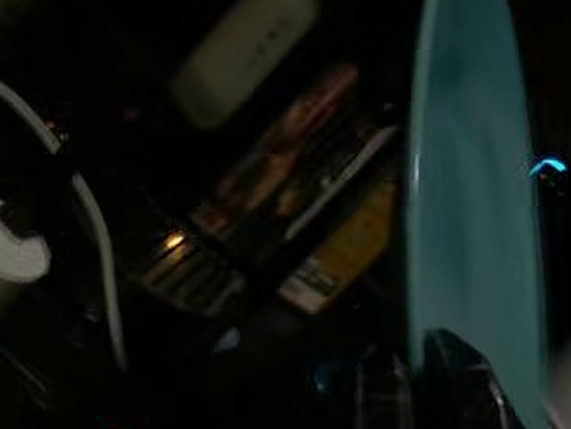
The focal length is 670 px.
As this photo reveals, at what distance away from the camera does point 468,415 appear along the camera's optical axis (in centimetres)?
7.5

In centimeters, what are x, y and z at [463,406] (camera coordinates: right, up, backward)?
(2.1, -2.3, -7.6)

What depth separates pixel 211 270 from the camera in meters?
0.459

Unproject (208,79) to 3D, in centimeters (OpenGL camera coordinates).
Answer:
(-4.8, 8.6, -44.8)

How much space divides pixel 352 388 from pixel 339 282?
497 millimetres

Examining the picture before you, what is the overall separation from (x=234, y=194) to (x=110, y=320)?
12.3cm

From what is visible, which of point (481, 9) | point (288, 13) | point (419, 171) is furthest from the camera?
point (288, 13)

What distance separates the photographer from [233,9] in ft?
1.500

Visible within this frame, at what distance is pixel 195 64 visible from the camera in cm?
45.8

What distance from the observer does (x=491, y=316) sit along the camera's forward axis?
221 mm

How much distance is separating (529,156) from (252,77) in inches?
8.89

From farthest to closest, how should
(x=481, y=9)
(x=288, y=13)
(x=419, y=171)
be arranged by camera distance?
1. (x=288, y=13)
2. (x=481, y=9)
3. (x=419, y=171)

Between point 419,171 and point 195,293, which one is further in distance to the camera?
point 195,293

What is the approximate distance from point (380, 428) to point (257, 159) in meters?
0.368

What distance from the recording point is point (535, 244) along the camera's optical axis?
253 mm

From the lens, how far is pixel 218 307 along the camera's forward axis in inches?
18.24

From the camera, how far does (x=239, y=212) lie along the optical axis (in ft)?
1.475

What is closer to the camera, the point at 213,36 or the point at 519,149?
the point at 519,149

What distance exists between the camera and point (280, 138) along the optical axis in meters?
0.435

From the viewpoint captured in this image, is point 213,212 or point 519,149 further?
point 213,212

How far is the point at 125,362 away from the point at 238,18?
22.9 centimetres

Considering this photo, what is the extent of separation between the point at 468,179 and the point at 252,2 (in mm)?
269

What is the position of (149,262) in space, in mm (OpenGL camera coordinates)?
(-86, -31, -435)
